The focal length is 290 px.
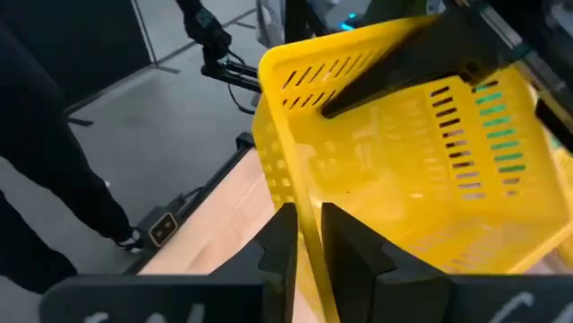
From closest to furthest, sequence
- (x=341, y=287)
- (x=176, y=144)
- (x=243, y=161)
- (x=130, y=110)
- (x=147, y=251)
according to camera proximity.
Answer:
(x=341, y=287) < (x=147, y=251) < (x=243, y=161) < (x=176, y=144) < (x=130, y=110)

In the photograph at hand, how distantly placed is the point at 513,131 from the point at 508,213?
53mm

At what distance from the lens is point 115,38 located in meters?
2.10

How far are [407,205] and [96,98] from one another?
2475 millimetres

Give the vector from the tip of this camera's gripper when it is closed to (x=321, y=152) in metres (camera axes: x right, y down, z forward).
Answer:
(0.013, -0.025, 0.071)

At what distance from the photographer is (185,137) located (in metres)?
1.82

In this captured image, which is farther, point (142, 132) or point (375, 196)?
point (142, 132)

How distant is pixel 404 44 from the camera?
13.5 cm

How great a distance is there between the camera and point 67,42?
1.86 m

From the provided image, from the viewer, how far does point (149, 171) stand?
162.3cm

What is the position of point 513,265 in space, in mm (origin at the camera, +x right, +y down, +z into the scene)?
(116, 51, 144)

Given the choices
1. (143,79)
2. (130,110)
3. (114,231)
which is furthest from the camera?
(143,79)

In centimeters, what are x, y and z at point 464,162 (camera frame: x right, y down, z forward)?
(12.4, -0.1, 19.7)

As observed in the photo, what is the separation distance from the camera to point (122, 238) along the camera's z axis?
120.2 centimetres

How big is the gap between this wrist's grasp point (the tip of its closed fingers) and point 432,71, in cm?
8.3

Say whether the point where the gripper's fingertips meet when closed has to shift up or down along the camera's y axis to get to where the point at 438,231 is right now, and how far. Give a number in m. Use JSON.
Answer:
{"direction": "down", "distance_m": 0.027}

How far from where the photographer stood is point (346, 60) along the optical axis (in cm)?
12.8

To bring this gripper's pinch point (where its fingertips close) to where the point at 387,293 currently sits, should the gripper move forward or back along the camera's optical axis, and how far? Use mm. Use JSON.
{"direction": "back", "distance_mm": 55}

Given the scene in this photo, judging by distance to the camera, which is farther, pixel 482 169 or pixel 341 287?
pixel 482 169

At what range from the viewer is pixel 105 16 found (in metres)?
1.99

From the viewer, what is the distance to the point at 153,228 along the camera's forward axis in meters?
0.42

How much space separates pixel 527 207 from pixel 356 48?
15.0 cm

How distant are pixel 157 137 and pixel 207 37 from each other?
1.26m

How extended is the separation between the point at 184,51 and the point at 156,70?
376 millimetres

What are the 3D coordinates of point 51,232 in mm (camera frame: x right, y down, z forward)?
(-1080, 319, 1333)

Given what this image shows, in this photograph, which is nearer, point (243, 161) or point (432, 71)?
point (432, 71)
